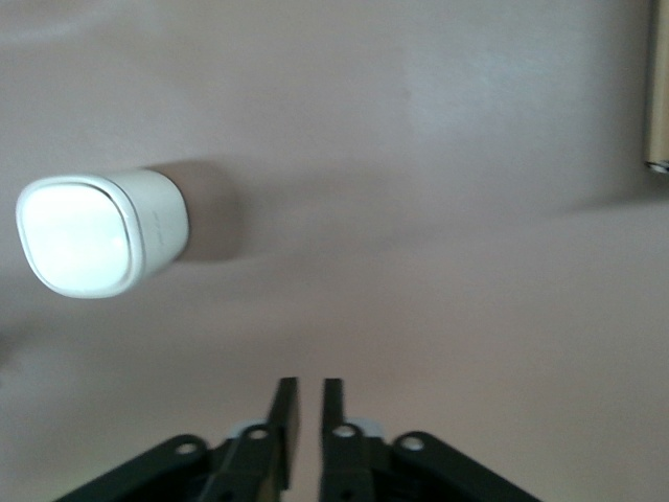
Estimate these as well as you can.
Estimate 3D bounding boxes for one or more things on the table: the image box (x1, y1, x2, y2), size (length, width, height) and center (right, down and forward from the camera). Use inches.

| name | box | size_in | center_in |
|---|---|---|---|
| white plastic container | [17, 170, 188, 298] | [4.9, 4.8, 5.6] | [-10.0, -1.2, 18.8] |

